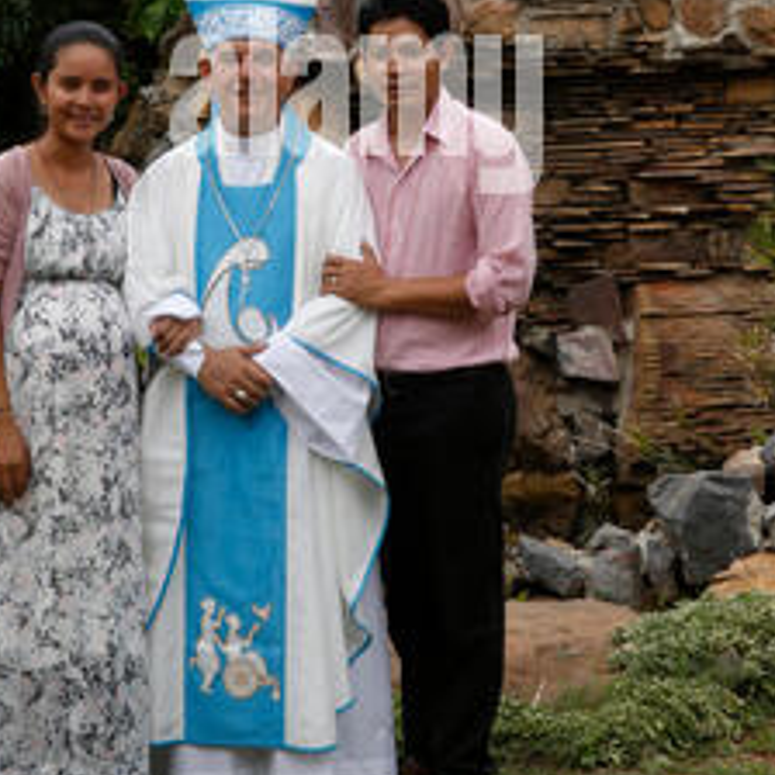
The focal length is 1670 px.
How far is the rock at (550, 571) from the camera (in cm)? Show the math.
Edges: (514, 566), (587, 566)
Actual size ≈ 26.3 cm
Apparent size = 587 - 514 = 73 px
Depth = focal length * actual size / apparent size = 1670 * 26.3 / 73 = 601.7 cm
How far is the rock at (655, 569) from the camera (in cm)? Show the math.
Edges: (653, 522), (663, 606)
Actual size ≈ 31.4 cm
Apparent size = sqrt((663 - 653)^2 + (606 - 522)^2) = 85 px
Depth = focal length * actual size / apparent size = 1670 * 31.4 / 85 = 616.9 cm
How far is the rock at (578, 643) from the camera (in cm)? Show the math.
Edges: (507, 615), (637, 615)
Actual size ≈ 36.4 cm
Apparent size = 637 - 507 = 130 px
Depth = focal length * actual size / apparent size = 1670 * 36.4 / 130 = 467.6 cm
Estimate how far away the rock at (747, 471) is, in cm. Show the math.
Edges: (759, 446), (760, 496)
Actual size ≈ 20.6 cm
Apparent size = sqrt((760 - 759)^2 + (496 - 446)^2) = 50 px
Depth = focal length * actual size / apparent size = 1670 * 20.6 / 50 = 688.0 cm
